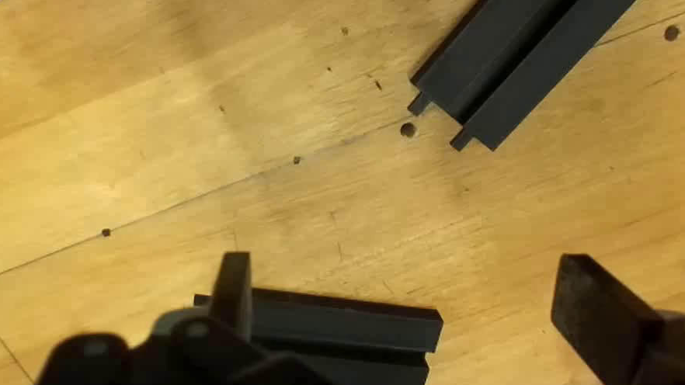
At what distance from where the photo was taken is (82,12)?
30.2cm

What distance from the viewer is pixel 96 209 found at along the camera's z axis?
0.342 metres

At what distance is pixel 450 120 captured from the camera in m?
0.347

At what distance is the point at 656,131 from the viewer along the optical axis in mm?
364

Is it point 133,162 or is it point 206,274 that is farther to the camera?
point 206,274

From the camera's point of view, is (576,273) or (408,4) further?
(408,4)

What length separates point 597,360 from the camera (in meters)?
0.142

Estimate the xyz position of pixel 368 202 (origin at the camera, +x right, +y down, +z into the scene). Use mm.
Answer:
(16, 6, 360)

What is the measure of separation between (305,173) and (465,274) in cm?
12.9

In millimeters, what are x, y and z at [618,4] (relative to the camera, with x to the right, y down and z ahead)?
(152, -104, 330)

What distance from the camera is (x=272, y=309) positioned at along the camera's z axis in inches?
14.76

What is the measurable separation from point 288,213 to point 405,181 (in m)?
0.076

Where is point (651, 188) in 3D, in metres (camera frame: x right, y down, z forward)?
(0.195, -0.003, 0.377)

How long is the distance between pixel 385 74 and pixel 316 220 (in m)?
0.099

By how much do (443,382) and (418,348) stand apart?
36mm

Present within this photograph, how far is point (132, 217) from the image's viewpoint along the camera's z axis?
347mm

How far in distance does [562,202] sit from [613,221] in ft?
0.124

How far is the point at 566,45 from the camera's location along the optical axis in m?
0.334

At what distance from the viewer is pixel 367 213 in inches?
14.27

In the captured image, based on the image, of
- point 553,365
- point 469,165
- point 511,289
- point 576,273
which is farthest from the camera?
point 553,365

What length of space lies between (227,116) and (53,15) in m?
0.108

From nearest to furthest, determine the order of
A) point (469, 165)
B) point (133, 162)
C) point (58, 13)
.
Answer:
1. point (58, 13)
2. point (133, 162)
3. point (469, 165)

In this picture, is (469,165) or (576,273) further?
(469,165)
